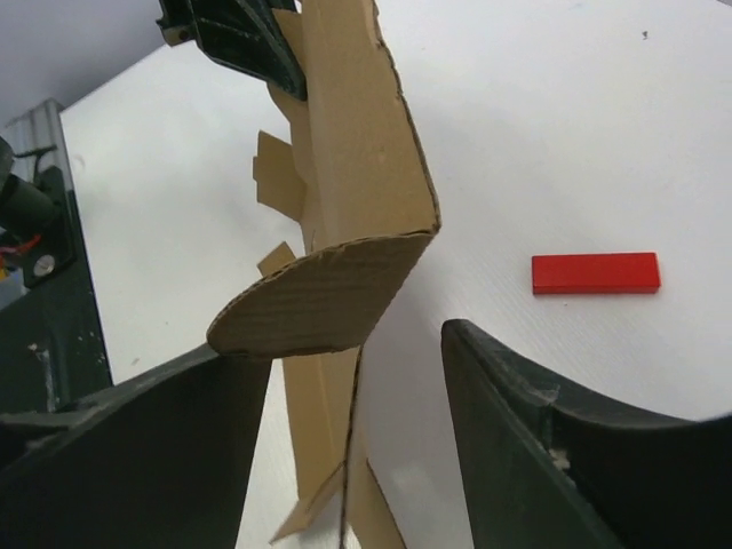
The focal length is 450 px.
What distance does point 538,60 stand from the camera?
46.4 centimetres

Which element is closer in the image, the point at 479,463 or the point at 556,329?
the point at 479,463

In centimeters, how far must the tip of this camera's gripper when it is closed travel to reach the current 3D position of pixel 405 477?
21.6

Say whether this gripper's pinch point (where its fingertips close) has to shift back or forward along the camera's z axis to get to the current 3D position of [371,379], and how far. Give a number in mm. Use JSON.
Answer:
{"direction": "forward", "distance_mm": 211}

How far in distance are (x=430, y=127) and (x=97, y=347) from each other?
16.27 inches

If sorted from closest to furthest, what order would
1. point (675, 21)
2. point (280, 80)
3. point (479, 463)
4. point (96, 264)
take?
point (479, 463) < point (280, 80) < point (675, 21) < point (96, 264)

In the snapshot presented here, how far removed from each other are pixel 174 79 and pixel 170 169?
0.614 feet

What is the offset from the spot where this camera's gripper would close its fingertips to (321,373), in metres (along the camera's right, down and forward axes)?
(-0.031, 0.064, 0.214)

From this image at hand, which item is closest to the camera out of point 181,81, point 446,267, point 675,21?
point 446,267

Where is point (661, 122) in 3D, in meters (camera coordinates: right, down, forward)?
(0.261, -0.129, 0.388)

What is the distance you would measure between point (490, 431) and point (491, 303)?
26.9 centimetres

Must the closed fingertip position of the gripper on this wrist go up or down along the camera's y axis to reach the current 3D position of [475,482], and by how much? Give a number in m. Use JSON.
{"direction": "down", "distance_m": 0.036}

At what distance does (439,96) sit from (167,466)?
47.6 centimetres

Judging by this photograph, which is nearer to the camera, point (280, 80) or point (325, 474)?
point (280, 80)

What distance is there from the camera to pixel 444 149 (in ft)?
1.462

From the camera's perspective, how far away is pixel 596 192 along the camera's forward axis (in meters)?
0.377

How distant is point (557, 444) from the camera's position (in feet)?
0.219

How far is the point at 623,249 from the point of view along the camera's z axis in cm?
34.8

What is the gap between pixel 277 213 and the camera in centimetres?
47.2

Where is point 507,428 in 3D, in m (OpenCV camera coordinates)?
(0.029, 0.032, 0.090)

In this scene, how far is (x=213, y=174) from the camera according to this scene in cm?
53.0

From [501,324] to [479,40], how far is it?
1.112ft

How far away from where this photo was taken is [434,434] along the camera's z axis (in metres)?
0.327

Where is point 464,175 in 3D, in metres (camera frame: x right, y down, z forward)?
(0.096, -0.090, 0.424)

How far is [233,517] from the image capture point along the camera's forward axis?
0.374 feet

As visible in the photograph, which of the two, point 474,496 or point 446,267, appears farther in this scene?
point 446,267

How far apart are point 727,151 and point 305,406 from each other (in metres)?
0.397
